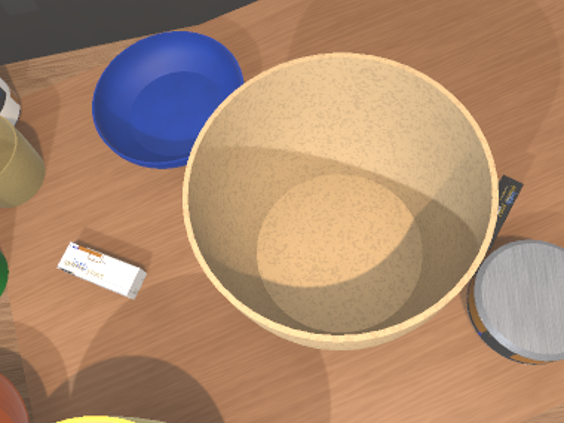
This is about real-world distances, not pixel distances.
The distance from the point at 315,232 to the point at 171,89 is 20 centimeters.
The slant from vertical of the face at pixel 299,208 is 90°.
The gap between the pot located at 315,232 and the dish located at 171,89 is 5 centimeters.
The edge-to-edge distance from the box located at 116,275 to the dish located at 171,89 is 8 centimeters.
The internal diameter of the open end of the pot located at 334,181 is 17 centimeters.
